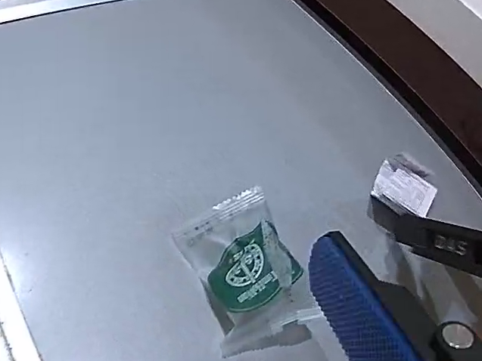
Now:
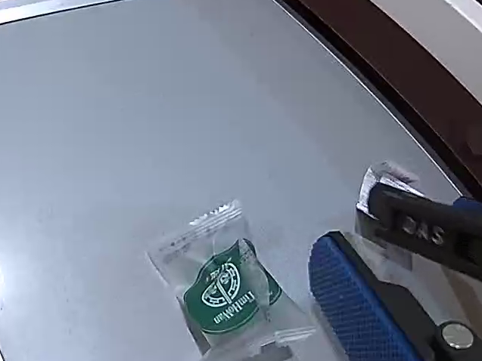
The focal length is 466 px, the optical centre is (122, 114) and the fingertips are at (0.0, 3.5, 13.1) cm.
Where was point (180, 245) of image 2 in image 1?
[204, 229]
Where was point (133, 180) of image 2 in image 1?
[157, 167]
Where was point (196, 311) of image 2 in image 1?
[220, 291]
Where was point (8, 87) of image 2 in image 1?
[34, 78]
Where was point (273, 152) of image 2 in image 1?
[291, 141]
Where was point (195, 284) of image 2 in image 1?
[219, 265]
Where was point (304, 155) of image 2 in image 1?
[321, 144]
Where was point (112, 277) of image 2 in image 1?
[138, 260]
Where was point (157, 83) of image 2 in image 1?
[178, 76]
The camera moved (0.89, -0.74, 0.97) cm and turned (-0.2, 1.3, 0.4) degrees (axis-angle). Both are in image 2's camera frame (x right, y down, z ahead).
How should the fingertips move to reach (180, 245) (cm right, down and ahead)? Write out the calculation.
Match in image 1: (204, 229)
Lens distortion: small
Corrected for the turn = (204, 229) rotated by (0.2, -1.3, -0.4) degrees = (194, 226)
Shift in y = 226 − 245 = -19 px
Pixels from centre = 226 − 114 = 112 px
Depth = (focal length × move down − pixels from centre × move ahead) ÷ shift = (466 × (-0.74) − 112 × 0.97) ÷ (-19) = (-344.84 − 108.64) ÷ (-19) = -453.48 ÷ (-19) = 23.9 cm
Right of the camera ≈ 3.1 cm
Down from the camera ≈ 7.0 cm
From the fingertips = (right, down, depth) − fingertips = (3.1, 7.0, 23.9) − (0.0, 3.5, 13.1) = (3.1, 3.5, 10.8) cm
Would the fingertips close on that exact spot? no
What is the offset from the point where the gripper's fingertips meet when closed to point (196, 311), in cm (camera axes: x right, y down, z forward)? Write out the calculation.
Match in image 1: (220, 291)
Lens distortion: too large to triangulate
Depth by eye ≈ 20.8 cm
Right of the camera ≈ 3.5 cm
Down from the camera ≈ 9.5 cm
From the fingertips = (right, down, depth) − fingertips = (3.5, 9.5, 20.8) − (0.0, 3.5, 13.1) = (3.5, 6.0, 7.7) cm
Would the fingertips close on that exact spot? no
